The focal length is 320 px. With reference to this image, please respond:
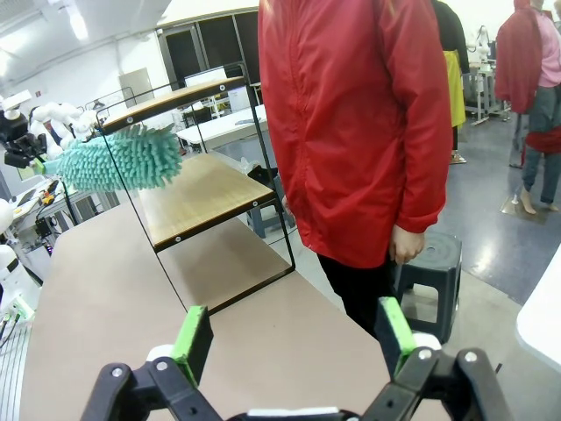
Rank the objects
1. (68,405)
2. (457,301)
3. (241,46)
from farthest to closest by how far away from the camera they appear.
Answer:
(241,46) > (457,301) > (68,405)

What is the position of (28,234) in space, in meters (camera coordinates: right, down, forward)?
(-2.172, 0.140, 2.091)

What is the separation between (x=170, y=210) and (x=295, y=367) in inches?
12.96

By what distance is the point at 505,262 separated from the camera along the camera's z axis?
1411 millimetres

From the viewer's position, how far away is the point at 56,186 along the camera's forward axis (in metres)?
2.284

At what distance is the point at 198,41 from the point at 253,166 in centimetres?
552.4

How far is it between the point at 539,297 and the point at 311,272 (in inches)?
59.07

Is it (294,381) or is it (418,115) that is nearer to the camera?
(294,381)

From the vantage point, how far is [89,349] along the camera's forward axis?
47.6 cm

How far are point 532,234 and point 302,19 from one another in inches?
73.67

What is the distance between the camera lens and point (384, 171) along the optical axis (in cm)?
52.8

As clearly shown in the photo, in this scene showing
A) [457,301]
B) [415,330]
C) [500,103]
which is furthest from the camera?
[500,103]

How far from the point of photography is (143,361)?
1.438 ft

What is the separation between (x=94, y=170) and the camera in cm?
48.4

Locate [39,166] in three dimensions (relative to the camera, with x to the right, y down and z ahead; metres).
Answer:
(-0.529, -0.114, 0.538)

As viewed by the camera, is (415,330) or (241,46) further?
(241,46)

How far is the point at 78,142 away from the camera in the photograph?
506 mm

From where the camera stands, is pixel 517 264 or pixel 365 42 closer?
pixel 365 42

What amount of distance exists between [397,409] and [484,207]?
229.6cm

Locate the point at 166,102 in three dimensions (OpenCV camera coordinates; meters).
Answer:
(-0.147, -0.149, 0.367)

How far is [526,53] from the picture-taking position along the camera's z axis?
120.6 cm

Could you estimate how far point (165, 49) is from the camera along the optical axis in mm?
5699

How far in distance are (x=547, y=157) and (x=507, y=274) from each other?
86.2cm
